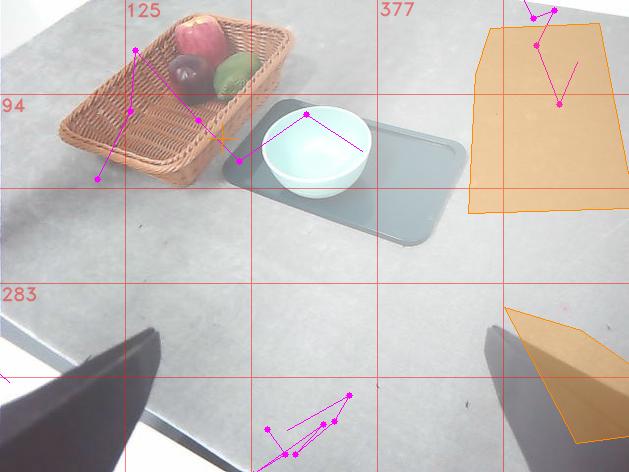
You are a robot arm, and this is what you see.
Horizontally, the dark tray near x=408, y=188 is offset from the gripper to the right.
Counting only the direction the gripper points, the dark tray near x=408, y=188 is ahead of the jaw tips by 15.2 in.
